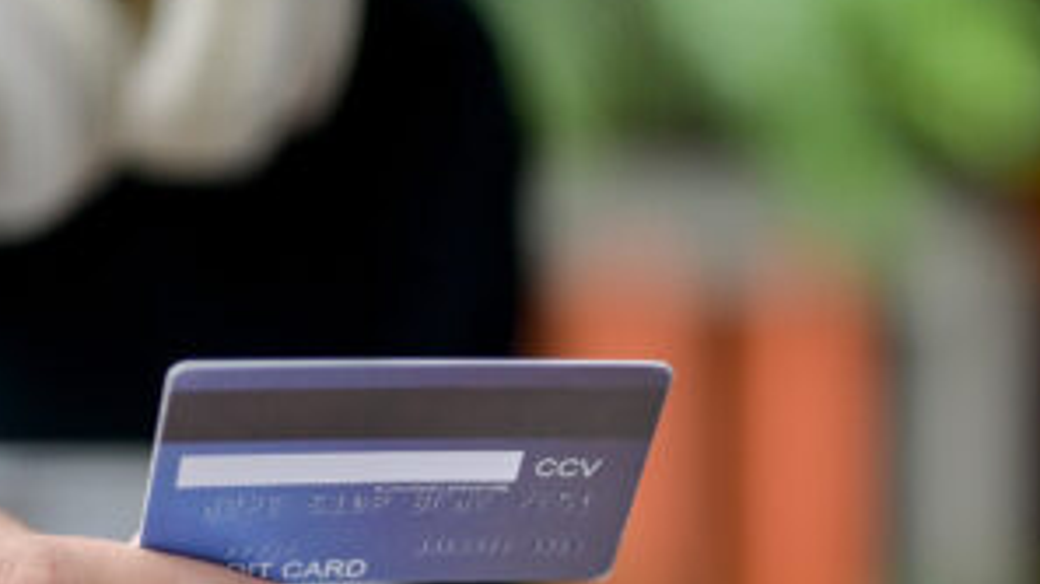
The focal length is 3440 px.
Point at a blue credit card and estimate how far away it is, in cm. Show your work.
Pixel: (404, 466)
Edges: (152, 473), (649, 452)
Size in pixels = √((649 − 152)² + (473 − 452)²) = 497 px
Real size ≈ 8.0 cm
Distance from the camera = focal length × real size ÷ size in pixels = 3440 × 8.0 ÷ 497 = 55.4 cm
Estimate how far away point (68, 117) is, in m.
0.833
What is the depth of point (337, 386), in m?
0.538
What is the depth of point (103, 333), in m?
0.956
